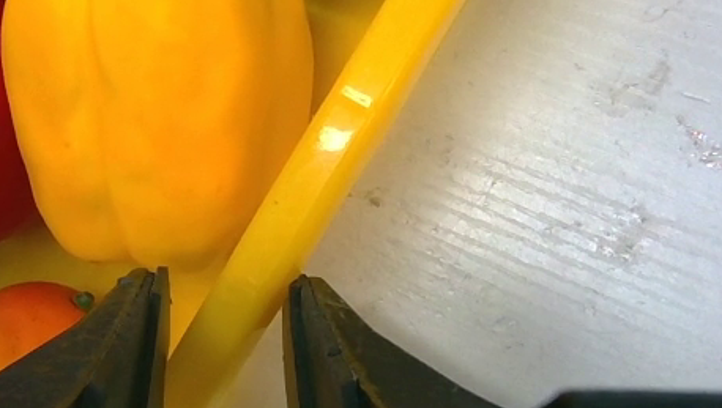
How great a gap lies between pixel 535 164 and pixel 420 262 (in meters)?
0.039

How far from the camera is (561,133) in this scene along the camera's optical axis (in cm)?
18.8

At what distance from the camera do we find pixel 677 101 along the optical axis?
18.3cm

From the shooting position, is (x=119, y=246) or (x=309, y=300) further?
(x=119, y=246)

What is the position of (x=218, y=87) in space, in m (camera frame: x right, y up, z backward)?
(-0.030, 0.024, -0.139)

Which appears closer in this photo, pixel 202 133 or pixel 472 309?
pixel 202 133

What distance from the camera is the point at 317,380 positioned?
9.5cm

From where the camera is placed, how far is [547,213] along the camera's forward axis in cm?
18.6

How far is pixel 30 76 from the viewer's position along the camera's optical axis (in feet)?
0.460

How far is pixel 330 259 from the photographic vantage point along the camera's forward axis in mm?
195

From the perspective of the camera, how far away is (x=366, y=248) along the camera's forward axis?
0.194 m

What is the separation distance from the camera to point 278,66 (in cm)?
14.8

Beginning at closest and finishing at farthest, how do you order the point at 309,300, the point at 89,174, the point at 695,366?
the point at 309,300 < the point at 89,174 < the point at 695,366

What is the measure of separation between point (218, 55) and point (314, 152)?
2.9cm

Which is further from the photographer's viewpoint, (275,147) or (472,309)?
(472,309)

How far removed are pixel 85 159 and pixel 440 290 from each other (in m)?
0.098

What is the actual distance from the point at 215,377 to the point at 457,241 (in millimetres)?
81

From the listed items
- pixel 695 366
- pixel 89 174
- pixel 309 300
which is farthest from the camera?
pixel 695 366

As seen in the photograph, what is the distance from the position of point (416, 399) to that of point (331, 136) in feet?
0.207

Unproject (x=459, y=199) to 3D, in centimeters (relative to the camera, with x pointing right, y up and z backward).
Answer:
(2.5, 0.1, -19.1)

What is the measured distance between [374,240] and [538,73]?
6.2 cm

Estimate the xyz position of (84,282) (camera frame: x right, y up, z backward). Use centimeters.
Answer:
(-8.5, -2.5, -20.1)

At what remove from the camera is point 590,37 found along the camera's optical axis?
189 mm
